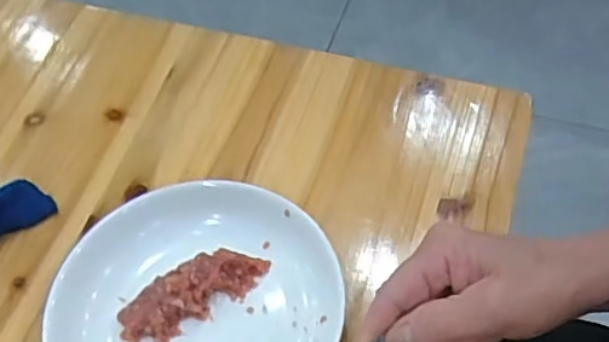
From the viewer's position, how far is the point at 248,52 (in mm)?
571

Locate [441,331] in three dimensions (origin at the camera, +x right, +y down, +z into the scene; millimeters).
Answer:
(66, 77, 319)

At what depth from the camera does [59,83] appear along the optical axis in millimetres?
574

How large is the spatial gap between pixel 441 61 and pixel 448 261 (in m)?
1.305

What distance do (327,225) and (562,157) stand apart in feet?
2.973

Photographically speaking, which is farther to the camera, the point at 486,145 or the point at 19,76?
the point at 19,76

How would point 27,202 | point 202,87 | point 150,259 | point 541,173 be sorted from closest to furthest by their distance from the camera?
point 150,259 < point 27,202 < point 202,87 < point 541,173

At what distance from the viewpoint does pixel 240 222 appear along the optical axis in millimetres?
461

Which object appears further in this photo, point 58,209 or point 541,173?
point 541,173

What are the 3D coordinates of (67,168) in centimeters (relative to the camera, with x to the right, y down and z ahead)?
(-16.9, 0.1, 53.2)

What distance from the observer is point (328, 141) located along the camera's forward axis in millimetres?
520

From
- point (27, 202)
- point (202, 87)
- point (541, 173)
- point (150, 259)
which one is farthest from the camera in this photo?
point (541, 173)

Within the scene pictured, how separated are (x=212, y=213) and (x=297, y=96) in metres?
0.129

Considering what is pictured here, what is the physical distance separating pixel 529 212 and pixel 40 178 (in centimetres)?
92.7

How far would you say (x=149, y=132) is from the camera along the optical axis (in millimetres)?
549

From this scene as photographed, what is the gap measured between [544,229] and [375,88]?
80.4 centimetres

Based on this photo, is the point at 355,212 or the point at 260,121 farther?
the point at 260,121

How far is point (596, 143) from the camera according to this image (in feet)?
4.227

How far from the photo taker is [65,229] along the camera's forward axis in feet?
1.642

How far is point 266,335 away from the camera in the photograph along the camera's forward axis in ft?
1.409

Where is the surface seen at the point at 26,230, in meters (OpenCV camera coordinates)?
(-0.187, 0.043, 0.500)

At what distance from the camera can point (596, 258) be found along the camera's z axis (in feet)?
1.104

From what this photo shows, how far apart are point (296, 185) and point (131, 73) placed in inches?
6.69
